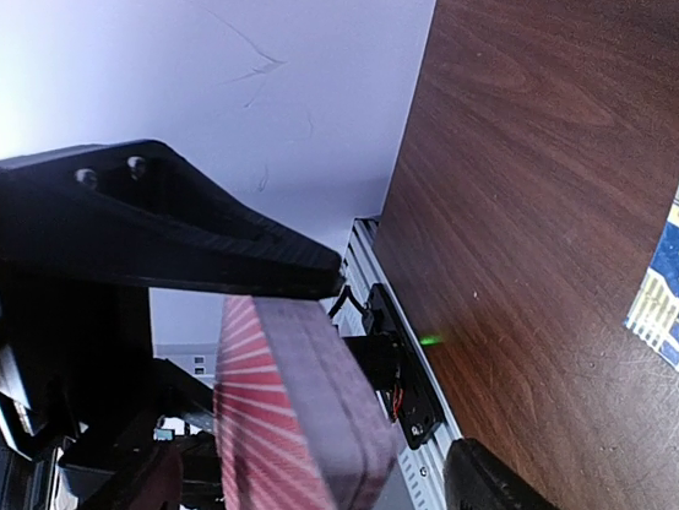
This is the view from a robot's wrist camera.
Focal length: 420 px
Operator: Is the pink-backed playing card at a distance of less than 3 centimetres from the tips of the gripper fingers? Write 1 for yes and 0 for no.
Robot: 0
